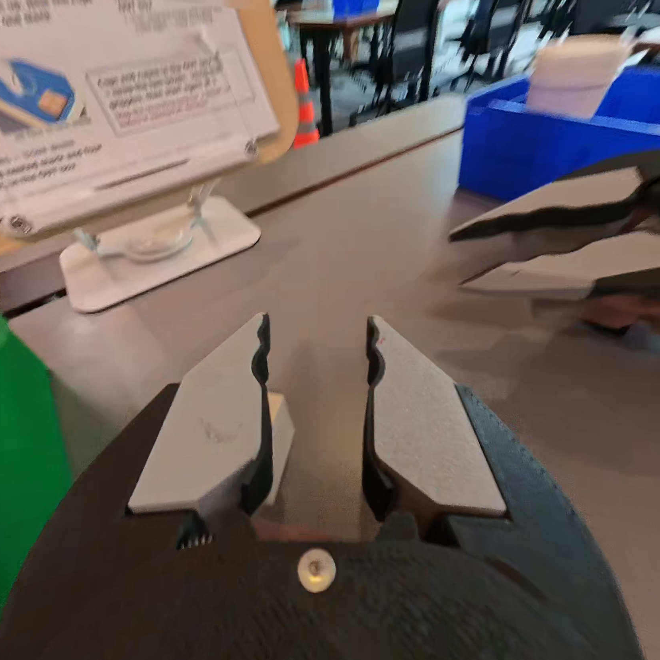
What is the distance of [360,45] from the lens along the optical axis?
5.01m

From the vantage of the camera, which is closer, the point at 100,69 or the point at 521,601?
the point at 521,601

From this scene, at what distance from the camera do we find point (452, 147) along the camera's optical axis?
0.57 m

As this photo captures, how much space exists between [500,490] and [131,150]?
0.33 metres

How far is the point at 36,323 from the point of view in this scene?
1.057 ft

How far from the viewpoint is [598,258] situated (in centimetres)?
17.7

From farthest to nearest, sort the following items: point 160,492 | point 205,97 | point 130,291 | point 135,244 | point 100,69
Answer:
point 135,244
point 130,291
point 205,97
point 100,69
point 160,492

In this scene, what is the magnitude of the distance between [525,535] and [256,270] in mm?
344

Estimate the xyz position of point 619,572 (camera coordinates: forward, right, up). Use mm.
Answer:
(164, 149, -125)

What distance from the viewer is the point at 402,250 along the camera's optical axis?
0.37m

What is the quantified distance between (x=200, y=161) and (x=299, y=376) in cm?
20.3

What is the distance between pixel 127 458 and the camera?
68mm

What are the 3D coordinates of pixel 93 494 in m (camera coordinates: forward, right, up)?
(0.061, -0.047, -0.033)

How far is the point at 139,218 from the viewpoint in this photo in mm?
467

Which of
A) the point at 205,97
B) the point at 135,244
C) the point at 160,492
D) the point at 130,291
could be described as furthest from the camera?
the point at 135,244

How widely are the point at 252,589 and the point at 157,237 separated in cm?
44.3

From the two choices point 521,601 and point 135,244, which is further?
point 135,244

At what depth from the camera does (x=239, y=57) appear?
0.29 m

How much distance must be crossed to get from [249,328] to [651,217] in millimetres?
240

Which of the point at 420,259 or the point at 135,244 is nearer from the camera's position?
the point at 420,259

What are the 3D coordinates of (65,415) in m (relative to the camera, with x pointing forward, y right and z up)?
(0.246, -0.213, -0.069)

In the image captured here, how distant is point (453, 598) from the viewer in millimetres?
45

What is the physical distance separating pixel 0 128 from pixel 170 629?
32.5 centimetres
